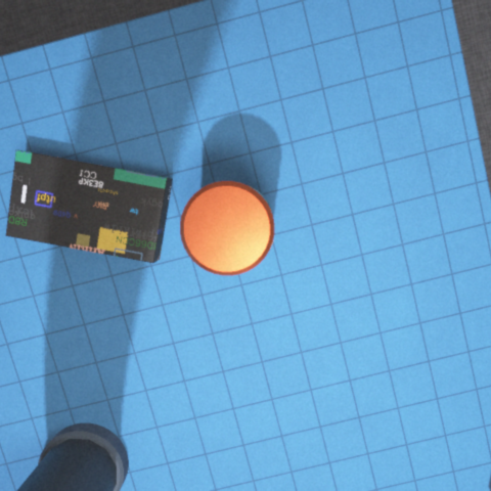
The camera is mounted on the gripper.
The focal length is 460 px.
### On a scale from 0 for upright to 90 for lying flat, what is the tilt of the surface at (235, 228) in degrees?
90°

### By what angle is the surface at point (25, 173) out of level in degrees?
0°

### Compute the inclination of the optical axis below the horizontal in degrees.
83°

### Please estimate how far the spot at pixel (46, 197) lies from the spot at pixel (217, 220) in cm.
19.1 cm

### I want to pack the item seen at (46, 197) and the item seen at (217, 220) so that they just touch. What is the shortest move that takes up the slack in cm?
3.3 cm

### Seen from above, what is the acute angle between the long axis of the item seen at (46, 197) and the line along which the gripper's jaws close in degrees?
10°

